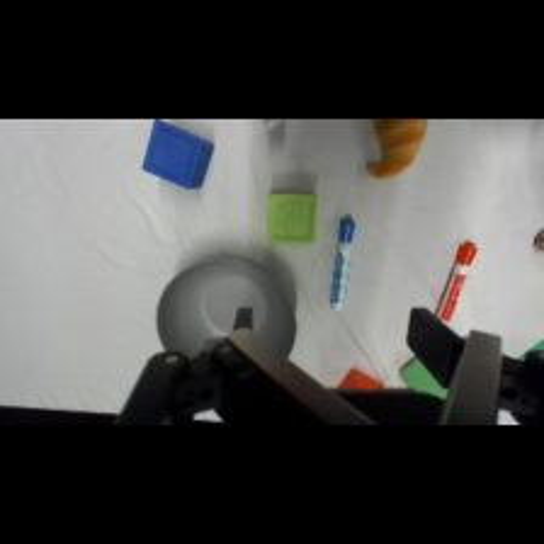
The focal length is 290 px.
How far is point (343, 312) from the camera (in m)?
0.414
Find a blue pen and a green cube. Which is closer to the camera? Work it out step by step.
Blue pen: at (341, 278), depth ≈ 38.5 cm
Green cube: at (292, 217), depth ≈ 33.1 cm
Comparison: 33.1 < 38.5
Answer: green cube
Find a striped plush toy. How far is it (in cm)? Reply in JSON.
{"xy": [401, 139], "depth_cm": 32.0}
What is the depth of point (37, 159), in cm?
37.4
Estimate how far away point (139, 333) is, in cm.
44.1
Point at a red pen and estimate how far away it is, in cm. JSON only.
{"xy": [467, 251], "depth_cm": 36.5}
